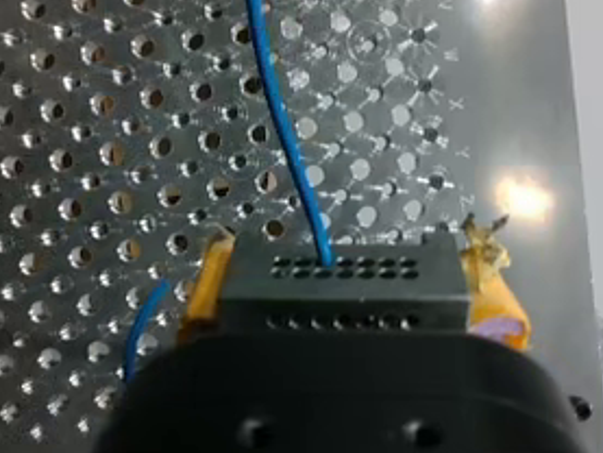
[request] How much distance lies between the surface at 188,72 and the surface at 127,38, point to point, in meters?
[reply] 0.028 meters
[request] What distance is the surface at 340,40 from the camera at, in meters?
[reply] 0.281 meters
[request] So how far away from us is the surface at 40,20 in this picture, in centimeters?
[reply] 27.8 centimeters
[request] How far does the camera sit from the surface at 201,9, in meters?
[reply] 0.279 meters
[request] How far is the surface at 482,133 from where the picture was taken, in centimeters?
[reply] 28.6 centimeters
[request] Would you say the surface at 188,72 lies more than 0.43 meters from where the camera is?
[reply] Nope
